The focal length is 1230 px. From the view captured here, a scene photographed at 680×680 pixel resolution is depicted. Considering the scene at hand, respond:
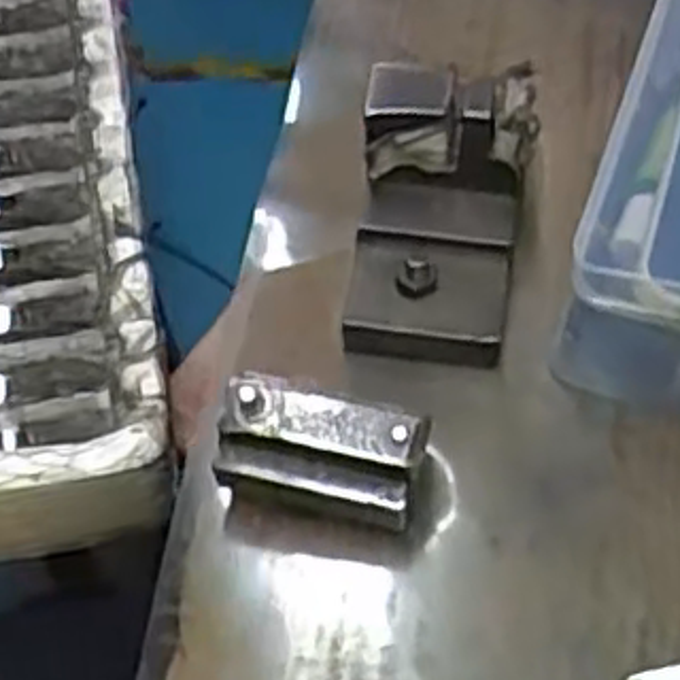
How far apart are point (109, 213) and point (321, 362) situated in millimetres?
173

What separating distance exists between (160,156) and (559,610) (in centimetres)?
144.5

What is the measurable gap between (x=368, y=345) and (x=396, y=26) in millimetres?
181

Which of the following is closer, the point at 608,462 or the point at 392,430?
the point at 392,430

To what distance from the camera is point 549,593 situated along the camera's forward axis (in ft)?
1.430

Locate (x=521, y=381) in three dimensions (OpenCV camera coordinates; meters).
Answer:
(0.074, 0.017, 0.497)

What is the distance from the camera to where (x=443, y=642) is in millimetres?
429

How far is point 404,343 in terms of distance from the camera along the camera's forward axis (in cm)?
48.6

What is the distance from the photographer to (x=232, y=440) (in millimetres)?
429

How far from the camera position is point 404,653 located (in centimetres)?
42.7

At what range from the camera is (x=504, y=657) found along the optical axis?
0.424 m

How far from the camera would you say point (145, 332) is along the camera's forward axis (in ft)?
1.891

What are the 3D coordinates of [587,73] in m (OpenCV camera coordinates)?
(0.115, -0.123, 0.572)

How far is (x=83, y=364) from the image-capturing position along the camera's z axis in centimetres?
61.5

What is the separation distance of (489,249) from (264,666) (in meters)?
0.183

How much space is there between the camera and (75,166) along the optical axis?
660 mm

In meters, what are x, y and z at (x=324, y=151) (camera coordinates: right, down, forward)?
(-0.007, -0.083, 0.554)

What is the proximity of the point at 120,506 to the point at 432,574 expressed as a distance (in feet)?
0.588

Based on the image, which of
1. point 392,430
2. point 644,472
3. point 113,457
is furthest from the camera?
point 113,457

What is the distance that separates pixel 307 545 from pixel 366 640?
4.8cm

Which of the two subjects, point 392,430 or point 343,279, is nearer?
point 392,430

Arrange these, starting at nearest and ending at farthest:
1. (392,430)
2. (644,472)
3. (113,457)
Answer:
(392,430)
(644,472)
(113,457)
